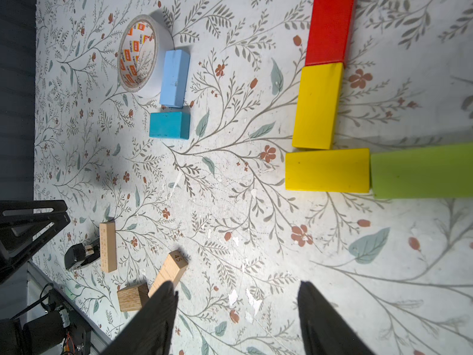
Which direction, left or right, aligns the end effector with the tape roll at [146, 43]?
left

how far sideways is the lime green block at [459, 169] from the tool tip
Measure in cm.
right 13.2 cm

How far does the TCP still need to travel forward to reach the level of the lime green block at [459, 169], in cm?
4.9 cm

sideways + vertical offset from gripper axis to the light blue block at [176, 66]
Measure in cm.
left 7.7 cm, up 9.0 cm

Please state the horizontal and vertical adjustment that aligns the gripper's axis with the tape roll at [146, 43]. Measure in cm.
left 13.9 cm, up 11.9 cm

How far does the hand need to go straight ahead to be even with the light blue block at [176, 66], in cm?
21.0 cm

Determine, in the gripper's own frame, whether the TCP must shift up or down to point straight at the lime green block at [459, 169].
up

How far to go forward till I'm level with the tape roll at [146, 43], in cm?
28.6 cm

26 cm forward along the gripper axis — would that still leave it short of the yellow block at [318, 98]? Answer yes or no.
no

